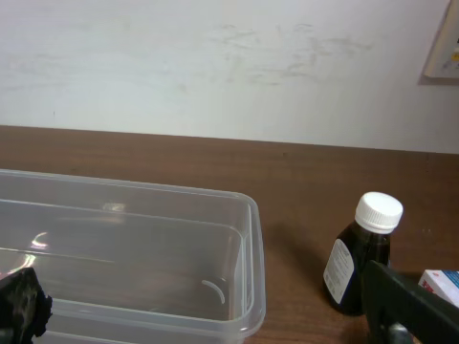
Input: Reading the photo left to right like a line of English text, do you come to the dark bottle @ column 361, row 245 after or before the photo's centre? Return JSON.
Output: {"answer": "after"}
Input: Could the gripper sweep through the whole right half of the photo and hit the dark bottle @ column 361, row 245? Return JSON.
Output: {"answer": "yes"}
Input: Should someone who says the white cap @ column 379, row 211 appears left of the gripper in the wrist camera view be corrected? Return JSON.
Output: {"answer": "yes"}
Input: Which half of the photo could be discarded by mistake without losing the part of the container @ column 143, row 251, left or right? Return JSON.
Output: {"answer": "right"}
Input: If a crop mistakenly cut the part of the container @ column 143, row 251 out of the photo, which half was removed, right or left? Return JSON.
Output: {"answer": "left"}
